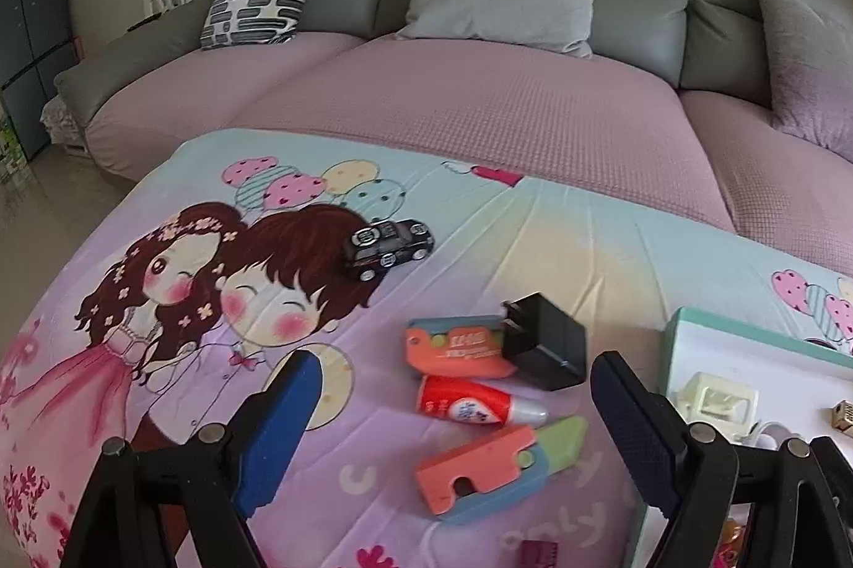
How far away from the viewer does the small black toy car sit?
Around 0.275 m.

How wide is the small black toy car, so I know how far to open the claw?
My estimate is 0.035 m.

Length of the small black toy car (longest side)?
around 0.069 m

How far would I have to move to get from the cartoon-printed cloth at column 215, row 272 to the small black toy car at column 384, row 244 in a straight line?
Roughly 0.153 m.

